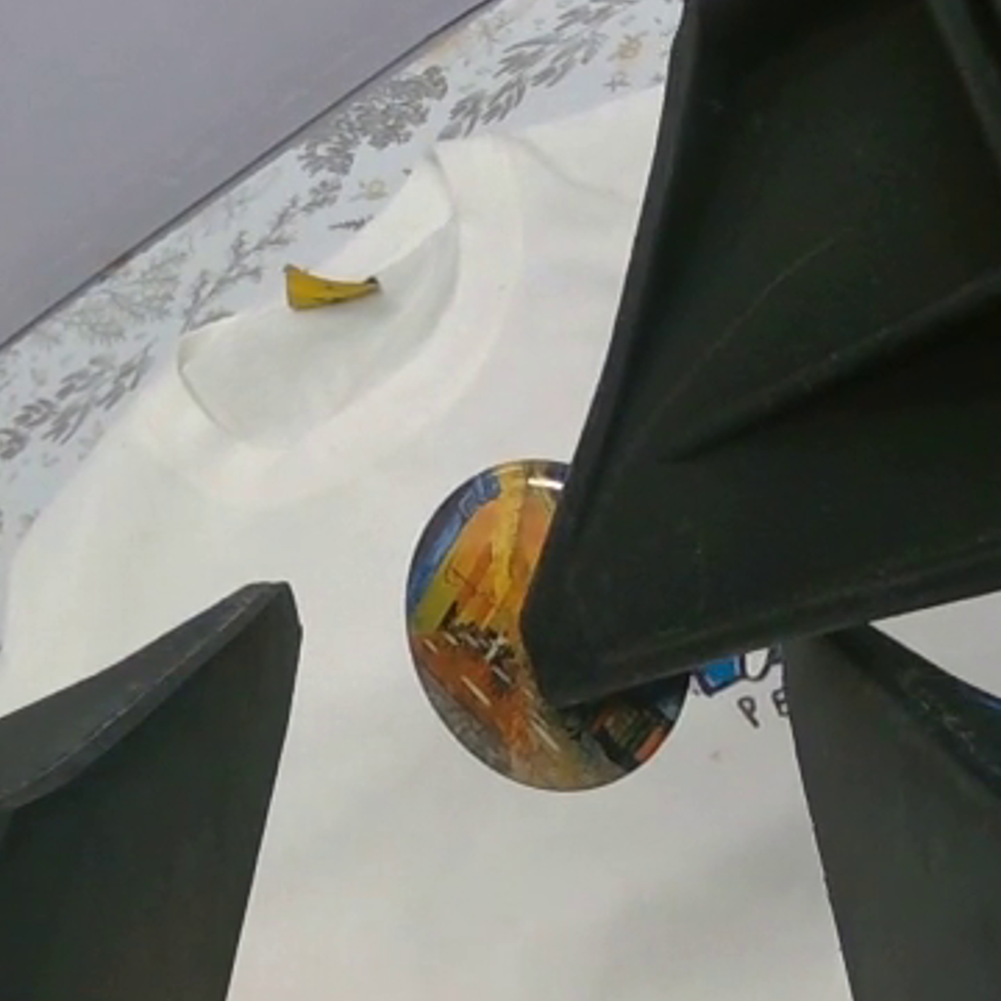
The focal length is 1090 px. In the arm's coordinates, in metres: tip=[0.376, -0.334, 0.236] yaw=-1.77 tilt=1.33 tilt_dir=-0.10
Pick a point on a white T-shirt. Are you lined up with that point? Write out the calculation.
White T-shirt: at (490, 960)
Spot straight below the gripper: (535, 617)
Offset right in the picture ≈ -0.099 m
Offset up in the picture ≈ -0.038 m
Picture right, in the arm's axes = (cos(yaw), sin(yaw)) = (cos(-1.77), sin(-1.77)) = (-0.198, -0.980)
Picture up, in the arm's axes = (-sin(yaw), cos(yaw)) = (0.980, -0.198)
Move = offset right × picture right + offset up × picture up = -0.099 × (-0.198, -0.980) + (-0.038) × (0.980, -0.198) = (-0.018, 0.105) m
Goal = tip + move = (0.376, -0.334) + (-0.018, 0.105) = (0.358, -0.229) m
Length of the move = √((-0.018)² + 0.105²) = 0.107 m
Lined up (within 0.02 m)? 0.107 ≥ 0.02, so no
